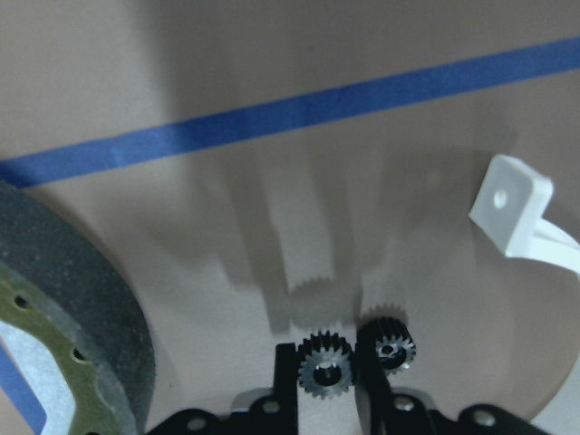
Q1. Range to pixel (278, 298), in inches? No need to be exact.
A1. 6 in

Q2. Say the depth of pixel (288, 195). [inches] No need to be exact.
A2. 6 in

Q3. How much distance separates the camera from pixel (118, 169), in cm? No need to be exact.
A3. 13 cm

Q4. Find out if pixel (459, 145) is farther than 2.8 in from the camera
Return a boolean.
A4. True

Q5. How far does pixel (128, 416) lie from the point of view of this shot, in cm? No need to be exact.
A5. 13 cm

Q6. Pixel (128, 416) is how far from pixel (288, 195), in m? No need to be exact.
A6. 0.09 m

